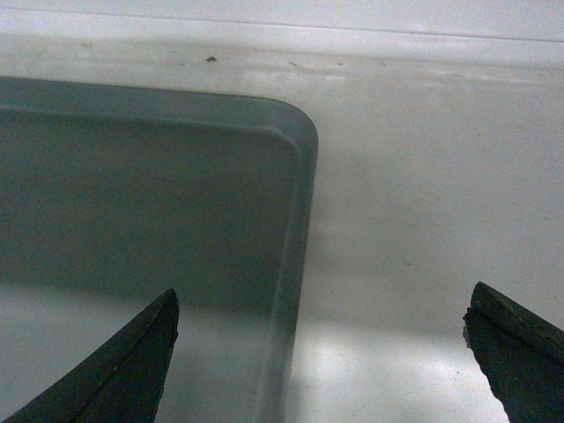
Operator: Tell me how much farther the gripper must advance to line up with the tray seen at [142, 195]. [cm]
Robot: about 8.1 cm
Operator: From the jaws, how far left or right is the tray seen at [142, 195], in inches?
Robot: 3.3 in left
